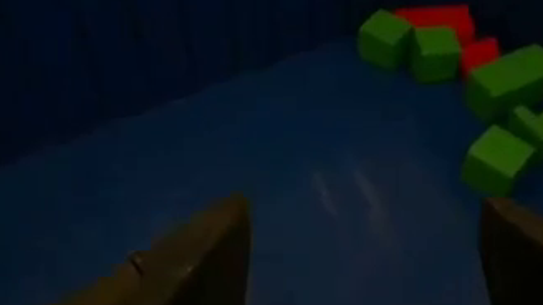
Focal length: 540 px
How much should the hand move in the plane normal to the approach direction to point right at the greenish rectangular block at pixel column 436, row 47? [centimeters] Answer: 8.0 right / 2.7 down
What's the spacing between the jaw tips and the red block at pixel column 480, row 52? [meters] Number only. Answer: 0.325
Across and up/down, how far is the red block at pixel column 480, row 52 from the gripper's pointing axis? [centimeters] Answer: 11.7 right / 3.3 down
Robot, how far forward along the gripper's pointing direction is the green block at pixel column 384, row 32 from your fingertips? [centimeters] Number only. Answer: 30.3
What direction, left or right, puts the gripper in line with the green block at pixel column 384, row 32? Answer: right
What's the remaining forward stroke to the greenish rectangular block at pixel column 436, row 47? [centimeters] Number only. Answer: 29.0
